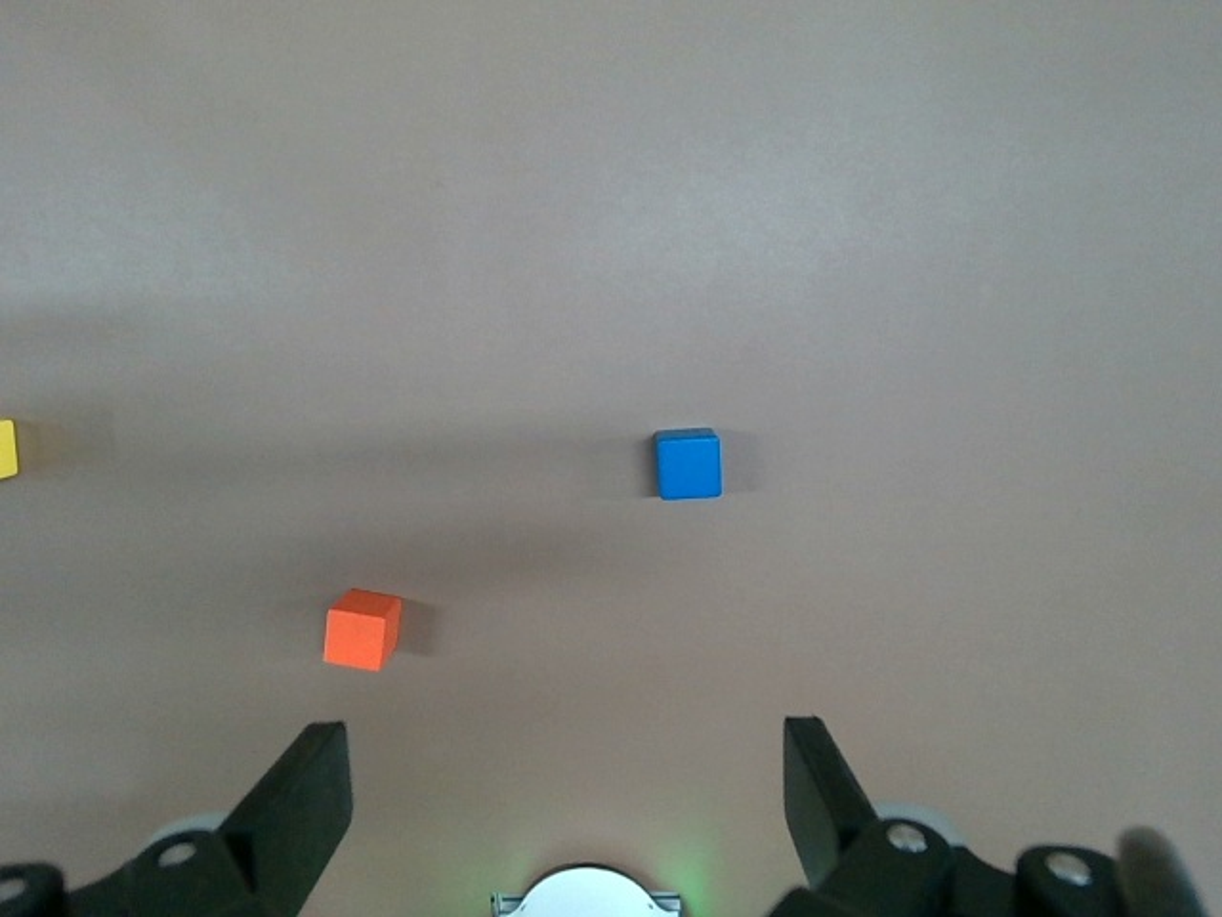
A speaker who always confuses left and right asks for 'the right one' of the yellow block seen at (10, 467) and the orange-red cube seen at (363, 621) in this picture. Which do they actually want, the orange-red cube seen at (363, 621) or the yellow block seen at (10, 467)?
the yellow block
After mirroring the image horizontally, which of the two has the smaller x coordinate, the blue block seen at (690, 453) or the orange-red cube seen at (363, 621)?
the blue block
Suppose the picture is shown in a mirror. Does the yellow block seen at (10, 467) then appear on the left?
no
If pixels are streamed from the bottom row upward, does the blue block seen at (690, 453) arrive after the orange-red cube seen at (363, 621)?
yes
